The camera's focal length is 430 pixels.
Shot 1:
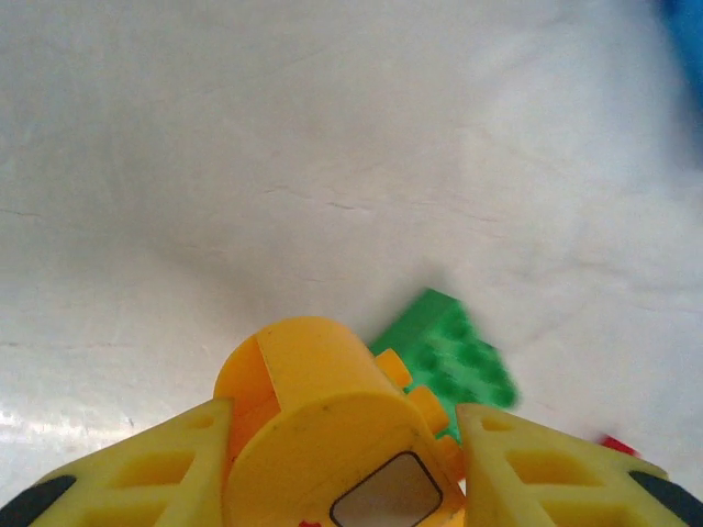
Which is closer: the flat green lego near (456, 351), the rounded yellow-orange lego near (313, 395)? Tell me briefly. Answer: The rounded yellow-orange lego is the nearer one.
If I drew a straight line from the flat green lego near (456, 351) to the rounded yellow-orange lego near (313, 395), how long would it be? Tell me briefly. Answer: The distance is about 0.107m.
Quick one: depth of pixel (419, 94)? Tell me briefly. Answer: Pixel (419, 94) sits about 0.153m away.
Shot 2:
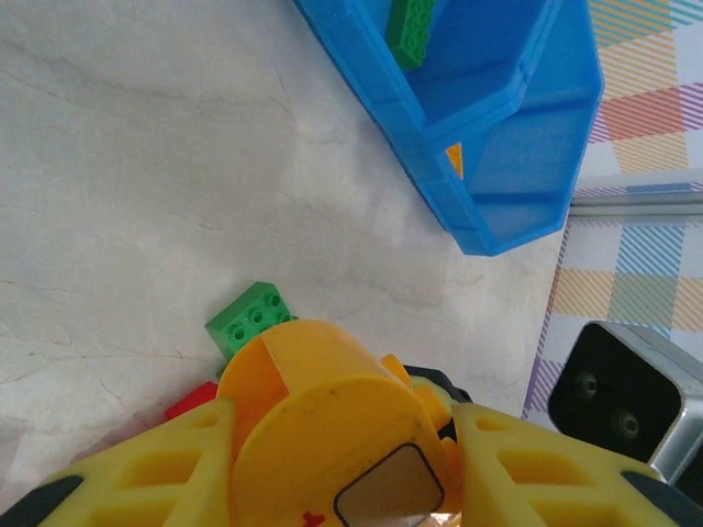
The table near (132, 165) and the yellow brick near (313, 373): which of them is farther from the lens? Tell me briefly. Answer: Looks like the table.
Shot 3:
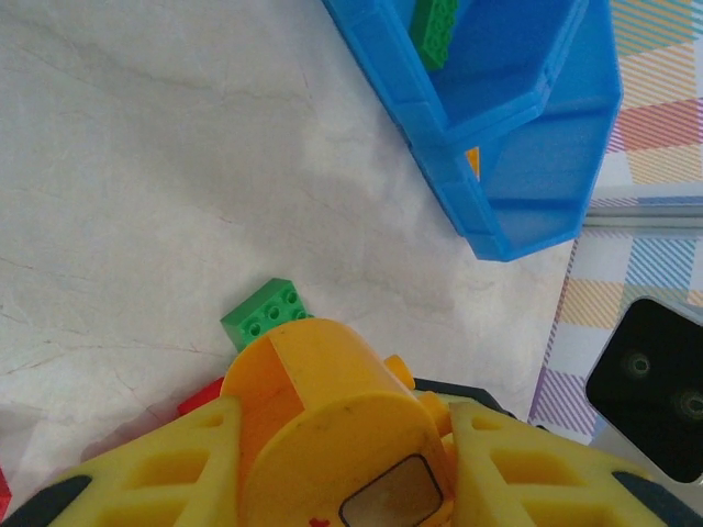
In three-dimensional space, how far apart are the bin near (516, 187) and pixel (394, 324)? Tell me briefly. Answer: Looks like 0.210m.
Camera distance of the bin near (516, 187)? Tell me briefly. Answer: It's 0.465m away.
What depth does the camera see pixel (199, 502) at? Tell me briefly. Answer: Close to 0.057m.
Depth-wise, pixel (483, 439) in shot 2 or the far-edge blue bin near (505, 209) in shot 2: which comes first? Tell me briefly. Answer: Closer: pixel (483, 439) in shot 2
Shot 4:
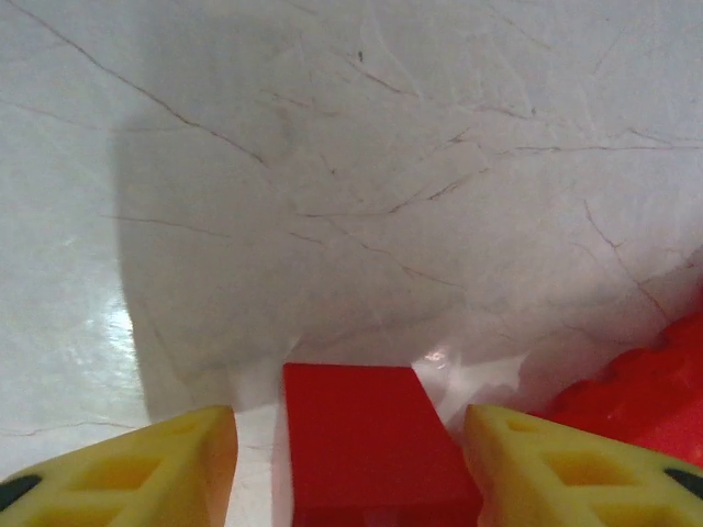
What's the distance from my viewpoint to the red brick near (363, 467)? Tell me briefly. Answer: It's about 0.070m away.
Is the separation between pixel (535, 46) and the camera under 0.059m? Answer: no
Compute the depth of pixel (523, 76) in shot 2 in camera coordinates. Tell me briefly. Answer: The depth is 0.321m.
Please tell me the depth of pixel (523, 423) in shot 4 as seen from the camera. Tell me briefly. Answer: 0.079m or so.
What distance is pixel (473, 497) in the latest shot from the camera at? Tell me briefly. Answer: It's about 0.070m away.
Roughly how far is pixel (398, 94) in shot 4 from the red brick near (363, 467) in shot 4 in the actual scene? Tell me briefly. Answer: Approximately 0.066m.
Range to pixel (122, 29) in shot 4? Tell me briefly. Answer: Pixel (122, 29) in shot 4 sits about 0.070m away.
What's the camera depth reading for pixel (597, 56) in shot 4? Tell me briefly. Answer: I'd say 0.084m.
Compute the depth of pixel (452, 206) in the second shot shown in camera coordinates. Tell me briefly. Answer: Pixel (452, 206) in the second shot shown sits about 0.399m away.
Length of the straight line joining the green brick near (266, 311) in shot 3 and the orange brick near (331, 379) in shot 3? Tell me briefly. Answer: Around 0.196m, point to point.
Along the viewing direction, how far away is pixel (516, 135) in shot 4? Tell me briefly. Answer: About 0.087m.
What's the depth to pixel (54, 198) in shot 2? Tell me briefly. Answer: 0.207m from the camera.
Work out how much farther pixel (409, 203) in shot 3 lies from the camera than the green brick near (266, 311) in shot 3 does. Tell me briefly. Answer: Estimated 0.128m.
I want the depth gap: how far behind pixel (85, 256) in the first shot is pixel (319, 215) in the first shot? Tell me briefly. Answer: That's about 0.030m.
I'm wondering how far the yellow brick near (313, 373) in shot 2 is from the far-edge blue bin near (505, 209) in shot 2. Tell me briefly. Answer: My estimate is 0.418m.
